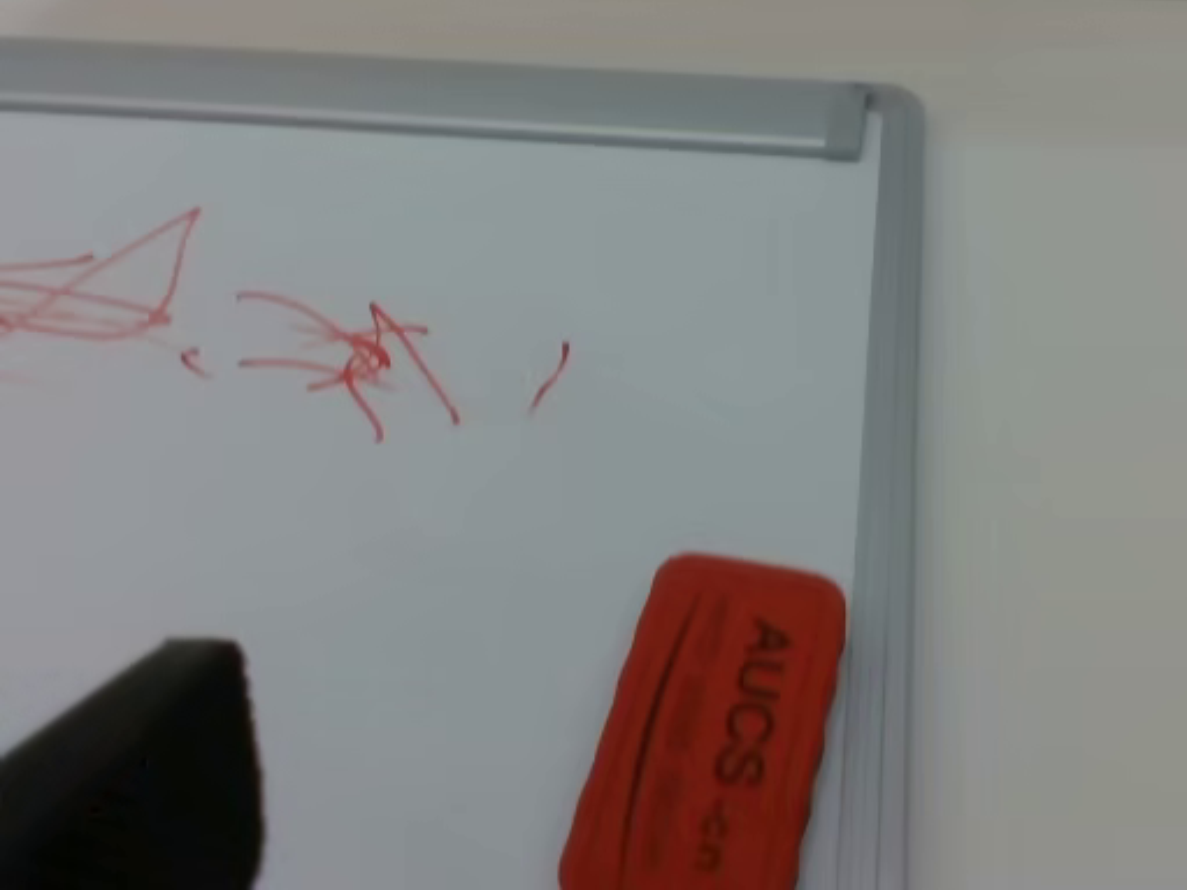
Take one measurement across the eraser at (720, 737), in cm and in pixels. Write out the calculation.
True size ≈ 5.8 cm
Edges: (610, 715), (820, 757)
Size in the image = √((820 − 610)² + (757 − 715)²) = 214 px
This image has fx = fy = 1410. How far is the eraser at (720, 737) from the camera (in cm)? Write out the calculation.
Depth = focal length × true size / size in the image = 1410 × 5.8 / 214 = 38.2 cm
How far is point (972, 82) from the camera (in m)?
0.61
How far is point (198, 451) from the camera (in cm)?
47.0
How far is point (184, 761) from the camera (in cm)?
10.0
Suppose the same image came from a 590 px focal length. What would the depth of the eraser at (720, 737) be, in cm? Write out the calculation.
Depth = focal length × true size / size in the image = 590 × 5.8 / 214 = 16.0 cm
